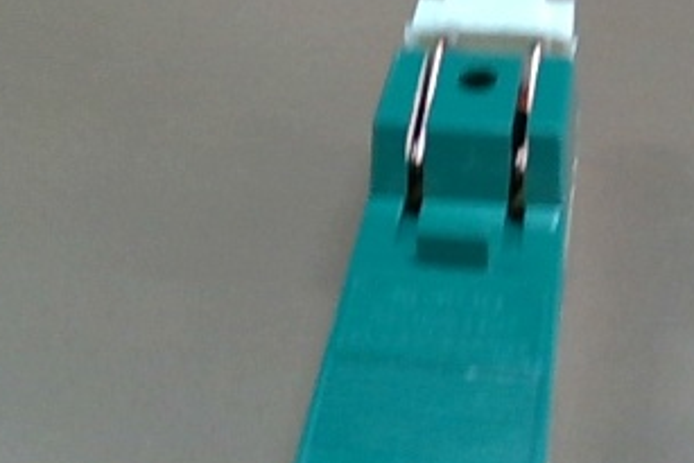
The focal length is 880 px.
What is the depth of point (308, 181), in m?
0.24
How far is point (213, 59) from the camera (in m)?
0.28
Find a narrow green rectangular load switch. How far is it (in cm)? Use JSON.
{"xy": [423, 446], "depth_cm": 15.2}
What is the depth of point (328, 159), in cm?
24.7
